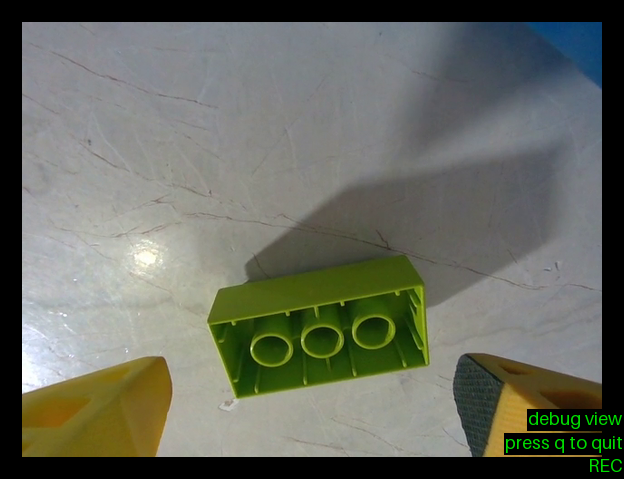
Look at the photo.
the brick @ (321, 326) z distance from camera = 10.7 cm.
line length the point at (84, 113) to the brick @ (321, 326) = 9.2 cm.
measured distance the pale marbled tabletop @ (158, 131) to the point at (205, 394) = 10.4 cm.
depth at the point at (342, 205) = 11.4 cm.
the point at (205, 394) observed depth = 14.5 cm.
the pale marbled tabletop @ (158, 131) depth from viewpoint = 10.3 cm.
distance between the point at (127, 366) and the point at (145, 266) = 4.5 cm.
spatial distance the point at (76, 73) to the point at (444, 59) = 10.1 cm.
